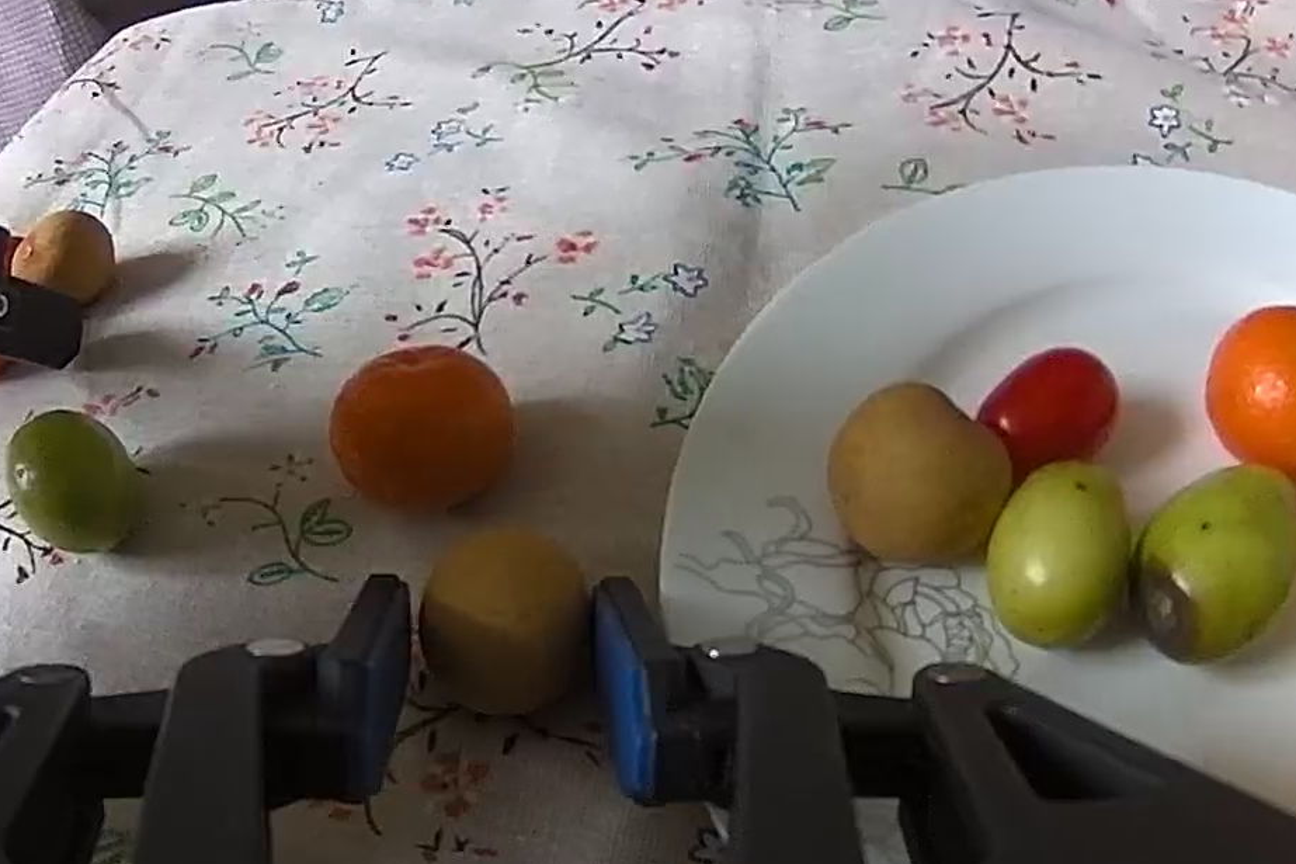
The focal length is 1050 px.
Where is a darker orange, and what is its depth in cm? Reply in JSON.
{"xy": [421, 427], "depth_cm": 18.3}
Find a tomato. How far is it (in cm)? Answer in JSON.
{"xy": [1053, 396], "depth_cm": 15.9}
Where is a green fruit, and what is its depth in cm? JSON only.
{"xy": [70, 481], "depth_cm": 19.3}
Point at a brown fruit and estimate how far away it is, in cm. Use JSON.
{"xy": [917, 469], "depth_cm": 14.9}
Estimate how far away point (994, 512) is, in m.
0.148
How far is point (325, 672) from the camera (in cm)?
10.5
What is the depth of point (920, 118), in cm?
25.7
